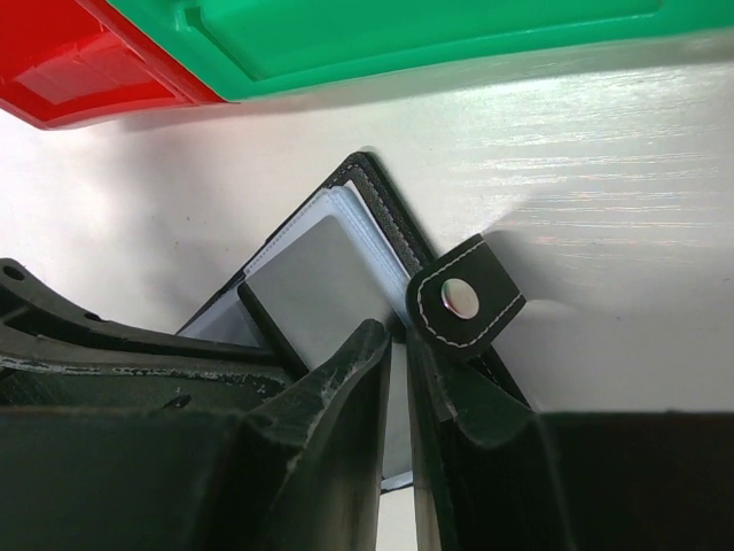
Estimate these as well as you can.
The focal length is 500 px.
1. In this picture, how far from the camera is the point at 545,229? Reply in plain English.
Close to 0.125 m.
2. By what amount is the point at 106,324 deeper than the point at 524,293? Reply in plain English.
It's 0.056 m farther away.
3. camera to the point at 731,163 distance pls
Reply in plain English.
0.097 m.
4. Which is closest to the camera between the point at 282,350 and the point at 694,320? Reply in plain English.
Closer: the point at 694,320
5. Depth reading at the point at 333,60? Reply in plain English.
Roughly 0.111 m from the viewpoint.
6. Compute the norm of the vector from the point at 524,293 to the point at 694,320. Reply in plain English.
Around 0.042 m, point to point.
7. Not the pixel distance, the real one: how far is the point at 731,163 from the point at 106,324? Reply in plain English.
It comes to 0.200 m.
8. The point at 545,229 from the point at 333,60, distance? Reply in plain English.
Best guess: 0.066 m.
